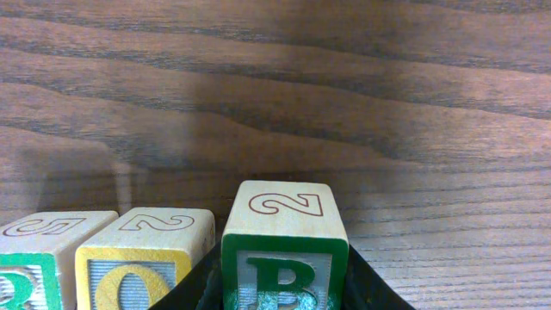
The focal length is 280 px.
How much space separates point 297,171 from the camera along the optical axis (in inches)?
3.91

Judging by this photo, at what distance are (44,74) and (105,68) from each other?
2.1cm

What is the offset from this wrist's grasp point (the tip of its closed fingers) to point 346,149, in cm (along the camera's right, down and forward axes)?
(2.5, -3.6, 0.3)

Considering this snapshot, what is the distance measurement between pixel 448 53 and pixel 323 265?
8.2 centimetres

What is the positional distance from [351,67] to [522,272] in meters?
0.10

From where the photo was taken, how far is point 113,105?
0.310 feet

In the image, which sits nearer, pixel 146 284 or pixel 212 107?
pixel 146 284

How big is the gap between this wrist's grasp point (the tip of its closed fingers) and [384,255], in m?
0.04

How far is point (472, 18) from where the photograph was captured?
93 mm

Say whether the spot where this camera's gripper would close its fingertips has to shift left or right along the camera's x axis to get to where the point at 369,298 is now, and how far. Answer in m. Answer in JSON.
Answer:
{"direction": "right", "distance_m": 0.020}

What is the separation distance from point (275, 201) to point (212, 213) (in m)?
0.03

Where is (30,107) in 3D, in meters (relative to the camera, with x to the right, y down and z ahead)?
(-0.084, -0.016, 0.094)

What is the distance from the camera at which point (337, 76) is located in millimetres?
95

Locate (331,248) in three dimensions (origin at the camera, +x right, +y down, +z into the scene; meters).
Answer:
(0.013, 0.022, 0.067)

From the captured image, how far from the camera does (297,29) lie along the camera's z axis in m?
0.09

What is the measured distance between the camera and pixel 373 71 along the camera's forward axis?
9.5 cm

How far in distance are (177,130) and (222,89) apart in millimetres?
21

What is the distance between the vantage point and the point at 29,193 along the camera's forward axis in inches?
3.87

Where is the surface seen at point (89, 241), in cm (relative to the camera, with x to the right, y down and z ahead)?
(-5.1, 2.3, 7.4)

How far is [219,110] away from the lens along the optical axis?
95 millimetres

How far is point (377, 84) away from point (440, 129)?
28mm

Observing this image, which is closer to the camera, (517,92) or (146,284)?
(146,284)

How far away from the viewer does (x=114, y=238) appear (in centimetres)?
7.6
